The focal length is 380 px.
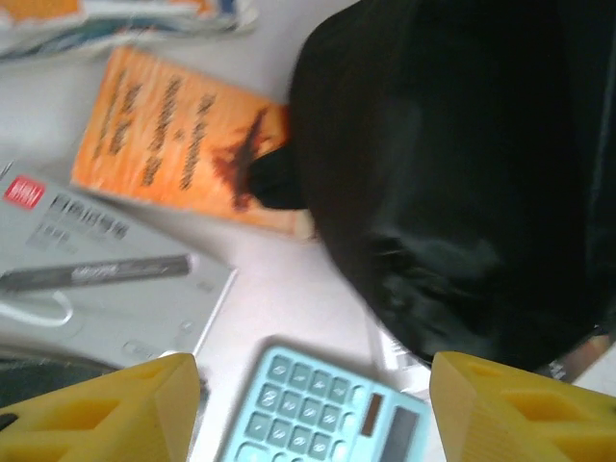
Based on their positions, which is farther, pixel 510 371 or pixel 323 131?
pixel 323 131

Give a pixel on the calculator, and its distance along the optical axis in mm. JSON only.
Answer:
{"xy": [289, 404], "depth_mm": 286}

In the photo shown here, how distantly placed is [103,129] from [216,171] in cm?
7.6

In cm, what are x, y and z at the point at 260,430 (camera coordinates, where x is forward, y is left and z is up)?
(27.8, 3.6, -14.8)

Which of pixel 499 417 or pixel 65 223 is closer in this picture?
pixel 499 417

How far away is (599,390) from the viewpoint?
441mm

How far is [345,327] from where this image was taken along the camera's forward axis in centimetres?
32.3

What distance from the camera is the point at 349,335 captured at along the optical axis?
0.325 meters

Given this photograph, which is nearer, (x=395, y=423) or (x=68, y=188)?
(x=68, y=188)

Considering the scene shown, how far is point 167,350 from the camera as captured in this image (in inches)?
9.39

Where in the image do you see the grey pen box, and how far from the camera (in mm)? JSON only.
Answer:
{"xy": [96, 279], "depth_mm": 226}

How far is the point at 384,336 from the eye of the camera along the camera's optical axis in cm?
33.4

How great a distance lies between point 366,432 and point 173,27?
345mm

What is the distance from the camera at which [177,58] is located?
0.283 metres

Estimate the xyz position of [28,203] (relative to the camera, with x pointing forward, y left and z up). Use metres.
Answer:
(0.216, 0.162, 0.016)

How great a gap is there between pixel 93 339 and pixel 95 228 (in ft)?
0.217

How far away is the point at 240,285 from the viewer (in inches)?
11.51

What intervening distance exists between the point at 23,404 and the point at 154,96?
9.24 inches

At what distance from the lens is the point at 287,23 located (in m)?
0.324
